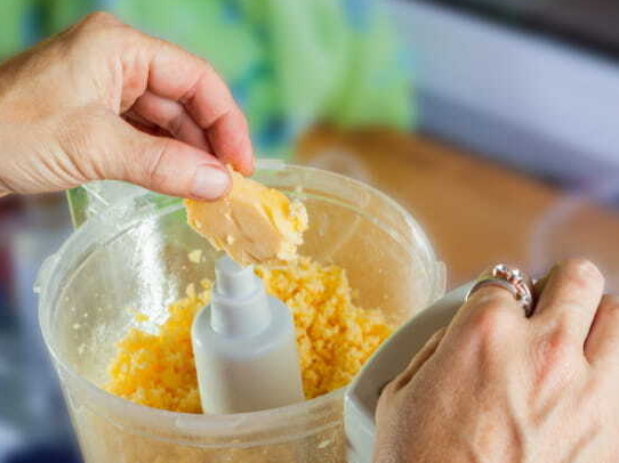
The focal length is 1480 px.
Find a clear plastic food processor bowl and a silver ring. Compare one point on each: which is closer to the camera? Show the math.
Clear plastic food processor bowl: pixel (158, 277), depth ~ 69.2 cm
Silver ring: pixel (508, 284), depth ~ 56.3 cm
Comparison: 56.3 < 69.2
Closer to the camera: silver ring
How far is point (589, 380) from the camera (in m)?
0.54
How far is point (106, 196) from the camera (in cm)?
68.8
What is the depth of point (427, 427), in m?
0.54
